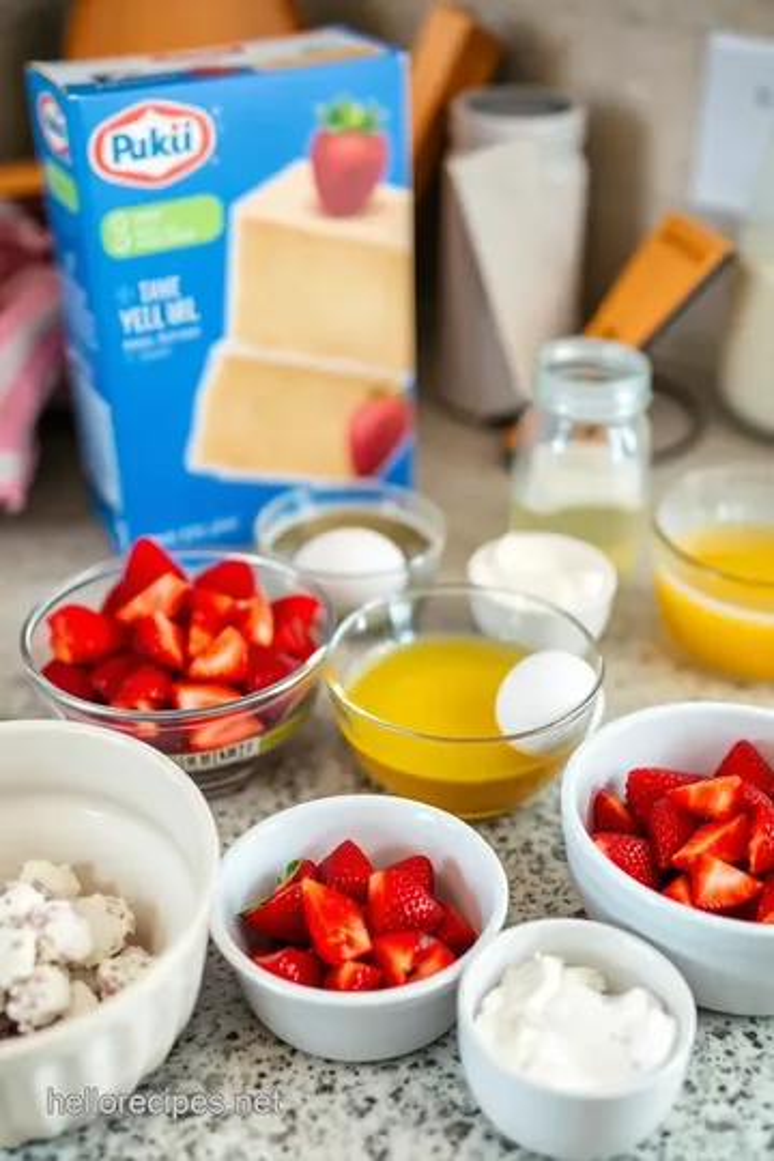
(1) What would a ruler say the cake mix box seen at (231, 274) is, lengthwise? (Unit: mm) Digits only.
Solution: 187
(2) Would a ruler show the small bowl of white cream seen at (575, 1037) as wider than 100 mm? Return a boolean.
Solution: False
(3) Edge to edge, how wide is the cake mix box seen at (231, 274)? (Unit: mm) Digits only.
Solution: 132
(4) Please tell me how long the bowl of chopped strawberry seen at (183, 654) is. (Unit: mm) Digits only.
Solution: 103
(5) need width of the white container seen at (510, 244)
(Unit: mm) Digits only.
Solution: 58
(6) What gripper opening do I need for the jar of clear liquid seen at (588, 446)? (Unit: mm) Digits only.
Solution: 51
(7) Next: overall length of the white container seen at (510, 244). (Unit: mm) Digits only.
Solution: 142
